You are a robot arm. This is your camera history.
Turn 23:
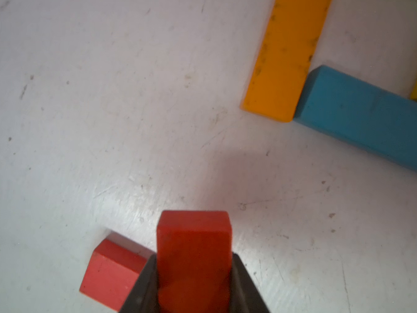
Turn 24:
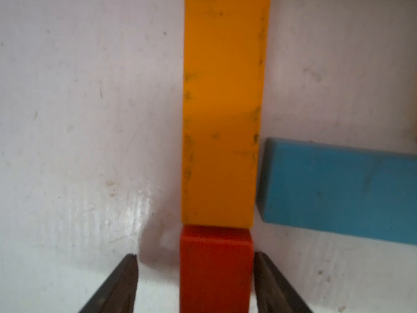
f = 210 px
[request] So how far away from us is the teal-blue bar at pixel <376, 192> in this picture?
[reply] 8 cm.
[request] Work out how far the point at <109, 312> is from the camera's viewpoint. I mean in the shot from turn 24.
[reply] 7 cm.
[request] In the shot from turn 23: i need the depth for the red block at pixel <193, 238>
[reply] 8 cm.
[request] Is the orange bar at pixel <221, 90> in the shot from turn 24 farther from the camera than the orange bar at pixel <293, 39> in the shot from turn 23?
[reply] No.
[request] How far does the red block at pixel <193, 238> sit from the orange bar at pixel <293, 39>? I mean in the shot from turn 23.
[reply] 11 cm.
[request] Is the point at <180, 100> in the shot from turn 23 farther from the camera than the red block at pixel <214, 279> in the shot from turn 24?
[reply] Yes.
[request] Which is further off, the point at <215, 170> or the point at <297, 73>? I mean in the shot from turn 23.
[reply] The point at <215, 170>.
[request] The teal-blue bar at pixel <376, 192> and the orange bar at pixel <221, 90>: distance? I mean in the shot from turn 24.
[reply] 7 cm.
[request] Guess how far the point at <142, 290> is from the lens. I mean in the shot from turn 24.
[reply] 11 cm.
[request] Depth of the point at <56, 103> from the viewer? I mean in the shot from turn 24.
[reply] 9 cm.
